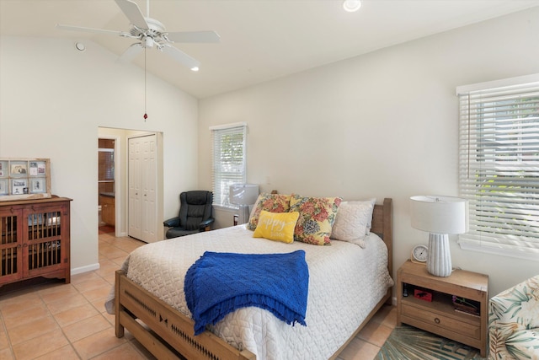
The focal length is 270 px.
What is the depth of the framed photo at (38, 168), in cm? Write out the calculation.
Opposite edges: (28, 168), (46, 168)
Physical span ≈ 21.2 cm
Span in pixels = 46 - 28 = 18 px
Distance = focal length · physical span / span in pixels = 270 · 21.2 / 18 = 318.0 cm
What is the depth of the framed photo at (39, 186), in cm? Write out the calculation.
Opposite edges: (29, 185), (46, 185)
Physical span ≈ 20.9 cm
Span in pixels = 46 - 29 = 17 px
Distance = focal length · physical span / span in pixels = 270 · 20.9 / 17 = 331.9 cm
